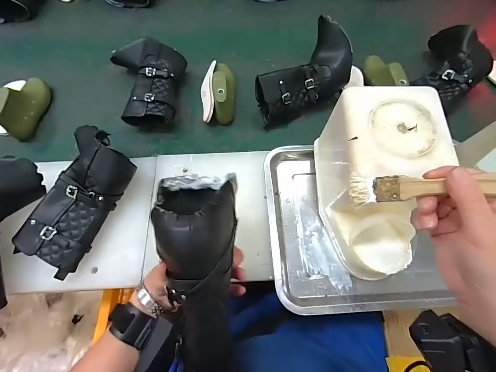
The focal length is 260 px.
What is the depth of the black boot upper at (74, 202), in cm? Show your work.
Endpoints: (103, 130), (29, 256)
True size ≈ 25.0 cm
Size in pixels = √((103 - 29)² + (256 - 130)²) = 146 px
Distance = focal length × true size / size in pixels = 260 × 25.0 / 146 = 44.5 cm
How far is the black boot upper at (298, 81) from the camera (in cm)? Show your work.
Endpoints: (262, 118), (347, 36)
True size ≈ 26.5 cm
Size in pixels = √((347 - 262)² + (118 - 36)²) = 118 px
Distance = focal length × true size / size in pixels = 260 × 26.5 / 118 = 58.4 cm
